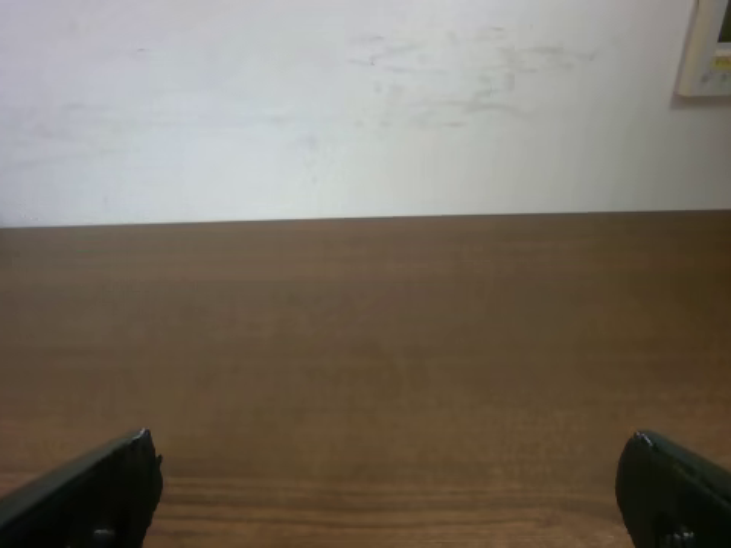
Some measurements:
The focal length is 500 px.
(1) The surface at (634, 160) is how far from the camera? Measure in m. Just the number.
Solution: 0.572
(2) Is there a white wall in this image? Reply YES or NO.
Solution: YES
